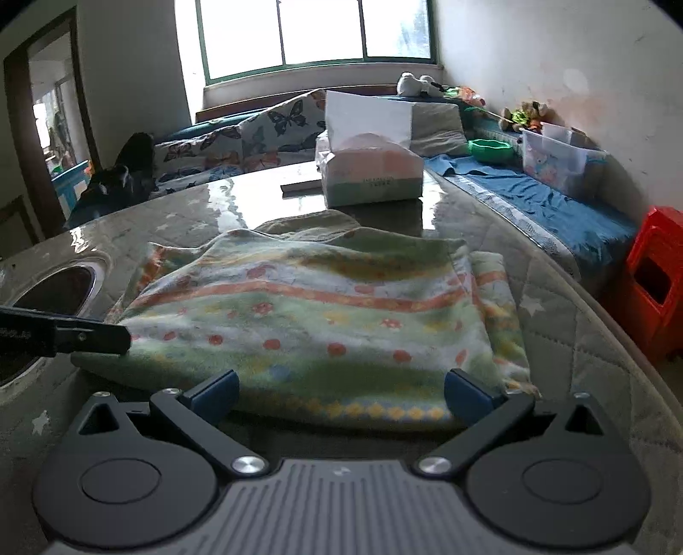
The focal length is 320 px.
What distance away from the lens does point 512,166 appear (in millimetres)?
1473

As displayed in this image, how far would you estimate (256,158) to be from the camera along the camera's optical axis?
1.70 m

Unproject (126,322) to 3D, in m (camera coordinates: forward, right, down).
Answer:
(0.201, -0.164, 0.020)

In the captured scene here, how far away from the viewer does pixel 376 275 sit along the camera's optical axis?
230 millimetres

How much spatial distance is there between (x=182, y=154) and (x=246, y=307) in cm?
189.0

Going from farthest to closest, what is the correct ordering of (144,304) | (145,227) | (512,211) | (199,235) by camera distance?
(512,211) → (145,227) → (199,235) → (144,304)

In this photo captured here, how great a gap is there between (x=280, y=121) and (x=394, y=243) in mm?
1769

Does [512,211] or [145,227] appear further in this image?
[512,211]

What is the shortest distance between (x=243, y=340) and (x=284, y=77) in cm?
269.1

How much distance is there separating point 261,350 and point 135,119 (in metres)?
2.31

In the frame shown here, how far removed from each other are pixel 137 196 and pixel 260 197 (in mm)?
1537

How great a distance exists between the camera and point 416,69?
2.25 metres

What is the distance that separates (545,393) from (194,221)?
1.437ft

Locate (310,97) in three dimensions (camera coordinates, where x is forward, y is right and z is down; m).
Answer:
(1.631, -0.189, -1.192)

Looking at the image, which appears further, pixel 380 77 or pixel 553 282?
pixel 380 77

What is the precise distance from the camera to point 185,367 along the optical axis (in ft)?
0.53

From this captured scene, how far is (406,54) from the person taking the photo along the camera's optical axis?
2.24 metres

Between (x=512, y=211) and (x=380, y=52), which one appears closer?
(x=512, y=211)

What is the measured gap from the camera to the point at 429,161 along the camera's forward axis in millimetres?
1596

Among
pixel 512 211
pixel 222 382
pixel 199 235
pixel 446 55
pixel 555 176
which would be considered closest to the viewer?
pixel 222 382

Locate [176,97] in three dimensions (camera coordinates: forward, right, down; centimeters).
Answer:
(158.7, -109.9, -132.0)

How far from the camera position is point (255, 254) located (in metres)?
0.24

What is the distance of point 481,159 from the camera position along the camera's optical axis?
60.53 inches
